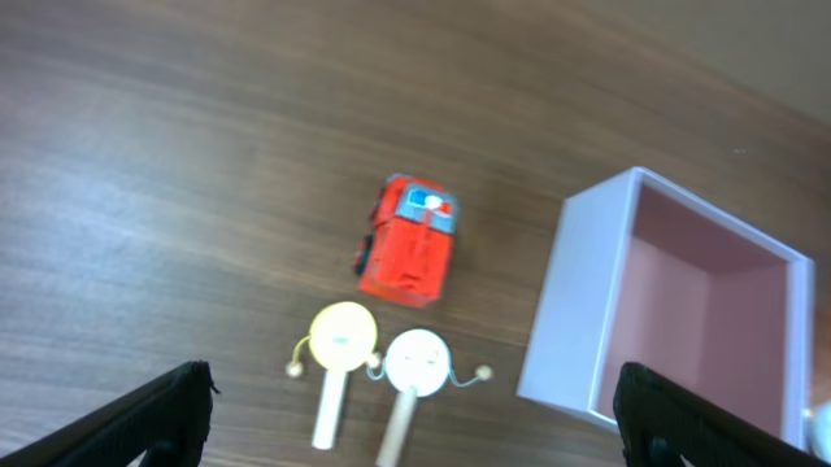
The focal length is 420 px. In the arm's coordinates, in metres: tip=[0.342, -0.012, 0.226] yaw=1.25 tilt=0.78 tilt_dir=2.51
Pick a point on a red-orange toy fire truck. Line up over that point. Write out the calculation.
Red-orange toy fire truck: at (403, 257)
Going straight down, the gripper lands at: (325, 362)
Gap right in the image ≈ 0.042 m
Gap up in the image ≈ 0.068 m
Image right, in the arm's axes = (cos(yaw), sin(yaw)) = (cos(1.25), sin(1.25)) = (0.315, 0.949)
Image up, in the arm's axes = (-sin(yaw), cos(yaw)) = (-0.949, 0.315)
Move = gap right × image right + gap up × image up = 0.042 × (0.315, 0.949) + 0.068 × (-0.949, 0.315) = (-0.051, 0.061) m
Goal = tip + move = (0.342, -0.012) + (-0.051, 0.061) = (0.291, 0.049) m
Length of the move = √((-0.051)² + 0.061²) = 0.080 m
Lined up before moving (within 0.02 m)? 0.080 ≥ 0.02, so no
